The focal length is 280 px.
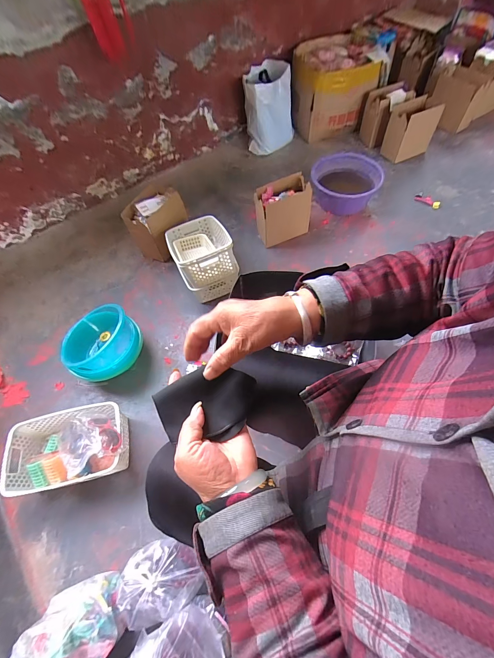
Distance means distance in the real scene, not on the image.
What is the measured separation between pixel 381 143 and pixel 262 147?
596 mm

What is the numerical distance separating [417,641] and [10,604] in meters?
0.87

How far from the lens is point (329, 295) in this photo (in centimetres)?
29.1

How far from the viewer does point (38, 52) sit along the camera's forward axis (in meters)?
1.13

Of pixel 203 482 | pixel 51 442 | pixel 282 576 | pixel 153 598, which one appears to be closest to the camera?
pixel 282 576

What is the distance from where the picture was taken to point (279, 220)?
1.14m

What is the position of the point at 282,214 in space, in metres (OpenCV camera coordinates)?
(0.143, -0.410, 1.126)

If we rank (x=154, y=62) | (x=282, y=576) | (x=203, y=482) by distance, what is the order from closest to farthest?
(x=282, y=576), (x=203, y=482), (x=154, y=62)

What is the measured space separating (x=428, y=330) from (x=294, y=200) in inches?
36.15

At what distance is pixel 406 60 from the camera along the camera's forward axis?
1589mm

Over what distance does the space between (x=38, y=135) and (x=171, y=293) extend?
0.76 m

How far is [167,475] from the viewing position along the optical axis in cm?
36.9

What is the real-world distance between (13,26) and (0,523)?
147.8 centimetres

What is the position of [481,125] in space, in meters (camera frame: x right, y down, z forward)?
(1.254, -1.042, 1.564)

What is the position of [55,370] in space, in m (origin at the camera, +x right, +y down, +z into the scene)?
(-0.643, 0.161, 0.984)

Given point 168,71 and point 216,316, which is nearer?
point 216,316

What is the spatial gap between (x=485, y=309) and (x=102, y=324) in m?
0.98

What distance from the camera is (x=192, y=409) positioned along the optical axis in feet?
0.97

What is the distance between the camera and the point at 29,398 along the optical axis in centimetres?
93.5

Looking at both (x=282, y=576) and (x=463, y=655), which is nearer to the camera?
(x=463, y=655)

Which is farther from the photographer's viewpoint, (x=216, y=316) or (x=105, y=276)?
(x=105, y=276)

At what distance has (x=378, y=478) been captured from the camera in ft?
0.64

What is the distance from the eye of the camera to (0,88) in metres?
1.12
